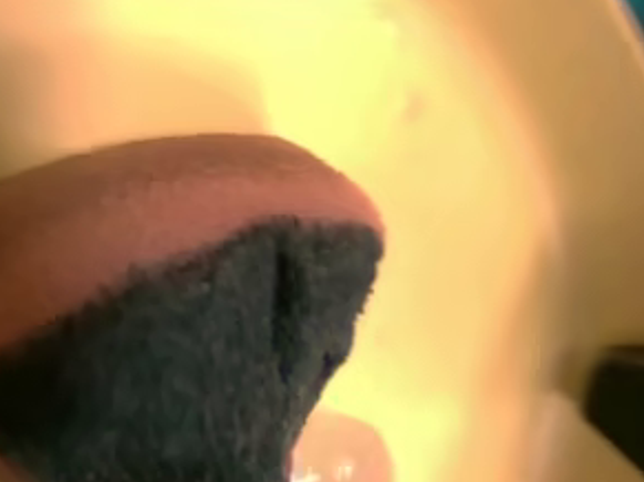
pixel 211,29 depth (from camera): 94 mm
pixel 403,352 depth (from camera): 123 mm
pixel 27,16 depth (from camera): 81 mm
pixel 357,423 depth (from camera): 120 mm
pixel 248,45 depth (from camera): 98 mm
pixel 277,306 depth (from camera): 94 mm
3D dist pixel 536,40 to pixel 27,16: 77 mm
